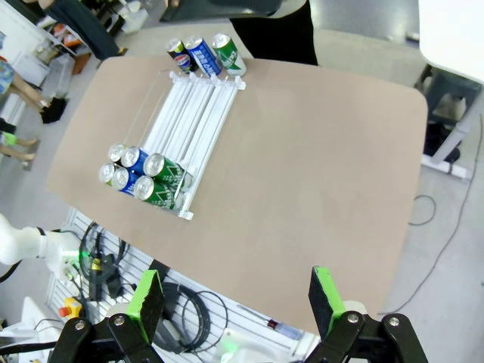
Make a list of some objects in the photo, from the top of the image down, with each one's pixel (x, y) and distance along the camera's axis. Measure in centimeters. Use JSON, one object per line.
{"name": "green soda can", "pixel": [223, 45], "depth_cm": 59.2}
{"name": "blue soda can", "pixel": [196, 45], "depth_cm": 62.7}
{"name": "black soda can", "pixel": [175, 48], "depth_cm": 66.9}
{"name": "white can rack", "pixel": [187, 125], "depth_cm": 71.4}
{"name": "blue soda can", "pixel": [133, 159], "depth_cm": 56.5}
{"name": "green soda can", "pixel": [156, 165], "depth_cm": 53.9}
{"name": "blue soda can", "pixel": [122, 180], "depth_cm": 56.1}
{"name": "green soda can", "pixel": [146, 190], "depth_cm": 53.2}
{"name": "red emergency stop button", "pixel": [63, 311], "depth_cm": 77.7}
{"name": "screwdriver", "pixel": [292, 333], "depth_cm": 62.3}

